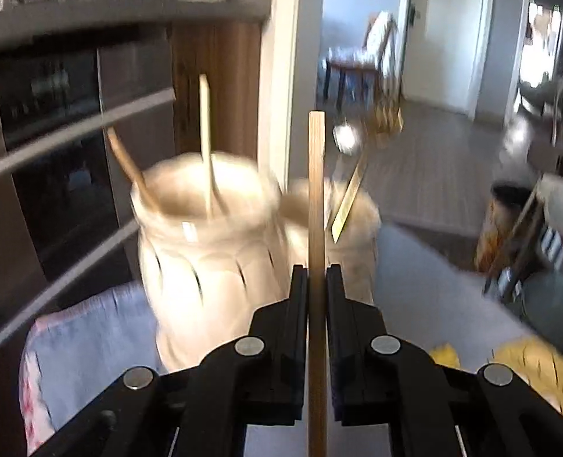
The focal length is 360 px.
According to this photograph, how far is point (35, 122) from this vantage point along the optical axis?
400 millimetres

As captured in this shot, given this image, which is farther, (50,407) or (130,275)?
(130,275)

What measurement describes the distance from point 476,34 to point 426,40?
1.775ft

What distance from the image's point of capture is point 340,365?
0.08 m

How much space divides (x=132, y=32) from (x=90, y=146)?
0.24m

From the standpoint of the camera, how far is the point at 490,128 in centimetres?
285.7

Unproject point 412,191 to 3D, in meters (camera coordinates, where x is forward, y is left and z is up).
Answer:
(1.673, -0.642, 0.177)

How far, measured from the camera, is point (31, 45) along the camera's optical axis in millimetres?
400

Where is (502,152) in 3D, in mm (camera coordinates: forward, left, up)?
(2286, -1668, 546)

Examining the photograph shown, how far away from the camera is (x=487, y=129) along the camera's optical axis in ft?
9.21

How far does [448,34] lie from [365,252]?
11.976 feet

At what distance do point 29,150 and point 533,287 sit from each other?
3.587 feet

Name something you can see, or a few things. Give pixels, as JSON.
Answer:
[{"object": "pale wooden chopstick", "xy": [316, 182]}]

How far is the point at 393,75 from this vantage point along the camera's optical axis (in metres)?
3.03

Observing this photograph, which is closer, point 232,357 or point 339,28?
point 232,357

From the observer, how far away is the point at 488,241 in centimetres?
107.8

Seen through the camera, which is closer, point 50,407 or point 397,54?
point 50,407

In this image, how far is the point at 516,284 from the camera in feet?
2.72
